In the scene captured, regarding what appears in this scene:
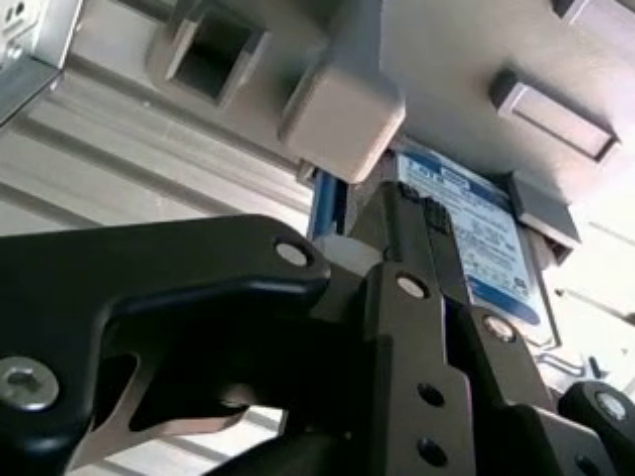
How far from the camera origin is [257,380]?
0.113m

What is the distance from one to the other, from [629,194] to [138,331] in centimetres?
34.1

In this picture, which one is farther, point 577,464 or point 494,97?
point 494,97

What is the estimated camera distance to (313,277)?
0.112m

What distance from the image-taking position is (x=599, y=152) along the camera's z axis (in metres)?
0.362

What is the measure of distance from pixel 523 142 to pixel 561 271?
0.081m

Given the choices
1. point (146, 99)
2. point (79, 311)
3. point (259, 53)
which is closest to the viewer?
point (79, 311)

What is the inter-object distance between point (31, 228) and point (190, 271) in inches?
13.53

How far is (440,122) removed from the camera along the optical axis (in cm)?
36.7

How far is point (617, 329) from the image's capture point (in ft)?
1.393

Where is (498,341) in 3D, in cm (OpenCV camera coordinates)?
(2.8, 1.6, 12.2)

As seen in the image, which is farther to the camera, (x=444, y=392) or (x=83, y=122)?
(x=83, y=122)

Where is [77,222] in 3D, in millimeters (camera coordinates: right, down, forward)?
(-123, -7, 414)

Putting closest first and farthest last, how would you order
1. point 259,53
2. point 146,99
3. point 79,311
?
point 79,311 → point 259,53 → point 146,99

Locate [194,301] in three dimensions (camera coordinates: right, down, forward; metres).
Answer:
(-0.015, 0.008, 0.099)

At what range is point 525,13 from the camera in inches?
13.41

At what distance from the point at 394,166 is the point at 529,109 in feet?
0.244

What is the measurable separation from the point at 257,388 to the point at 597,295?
339 mm

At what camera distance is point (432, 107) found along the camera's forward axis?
364 millimetres

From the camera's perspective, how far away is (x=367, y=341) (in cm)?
10.3

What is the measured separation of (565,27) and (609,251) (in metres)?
0.122

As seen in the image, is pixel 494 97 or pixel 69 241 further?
pixel 494 97

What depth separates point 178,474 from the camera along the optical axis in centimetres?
49.2
